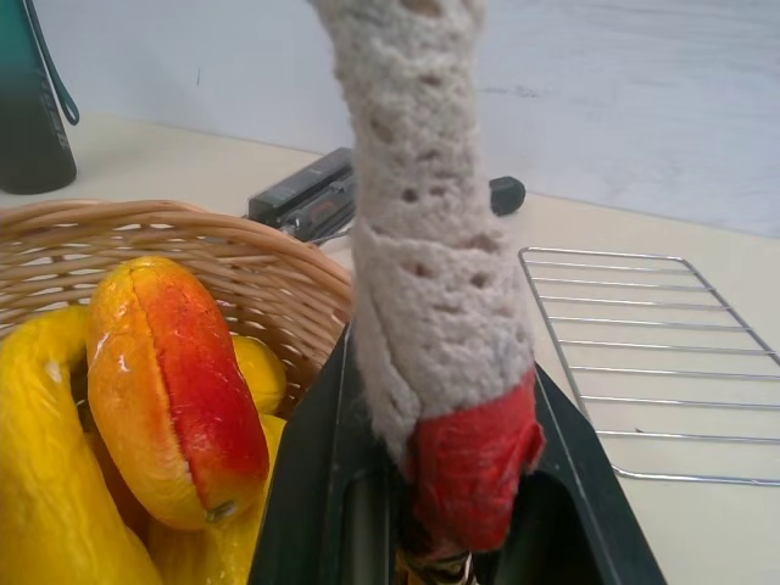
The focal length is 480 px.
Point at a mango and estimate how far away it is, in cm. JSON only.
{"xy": [172, 405], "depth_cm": 13.8}
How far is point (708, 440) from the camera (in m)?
0.266
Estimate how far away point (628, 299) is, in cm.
39.3
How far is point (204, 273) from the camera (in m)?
0.199
